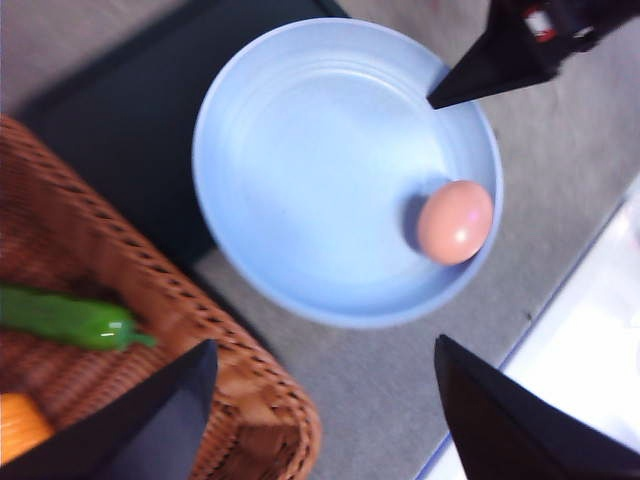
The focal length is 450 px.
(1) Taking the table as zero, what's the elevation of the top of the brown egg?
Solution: 4.0in
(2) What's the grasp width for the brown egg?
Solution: 1.7in
